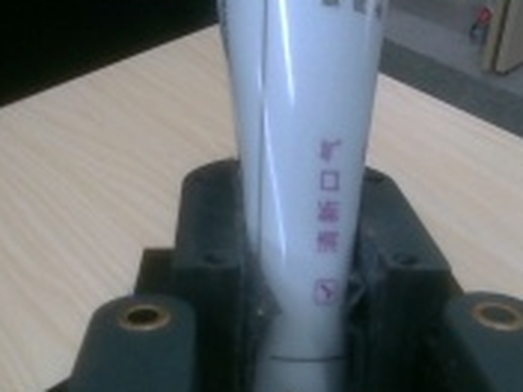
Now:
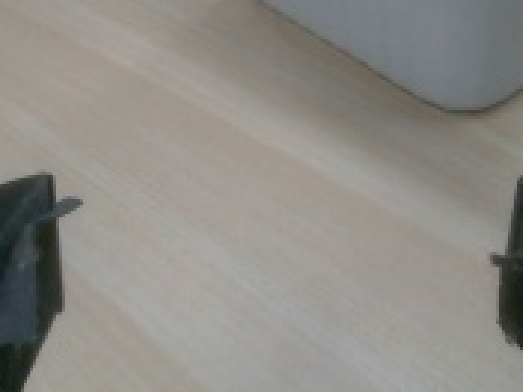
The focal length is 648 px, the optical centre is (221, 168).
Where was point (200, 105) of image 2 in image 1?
out of view
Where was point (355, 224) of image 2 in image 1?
out of view
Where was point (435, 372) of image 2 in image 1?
out of view
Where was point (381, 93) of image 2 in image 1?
out of view
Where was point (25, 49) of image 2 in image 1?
out of view
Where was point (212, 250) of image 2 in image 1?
out of view
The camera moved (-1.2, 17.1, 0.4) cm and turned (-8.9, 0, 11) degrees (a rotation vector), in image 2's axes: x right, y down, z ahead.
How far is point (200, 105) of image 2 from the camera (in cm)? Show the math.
Match in image 1: out of view, so can't triangulate
Estimated depth ≈ 25.9 cm
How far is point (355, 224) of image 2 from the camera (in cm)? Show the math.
Match in image 1: out of view, so can't triangulate
Estimated depth ≈ 20.7 cm
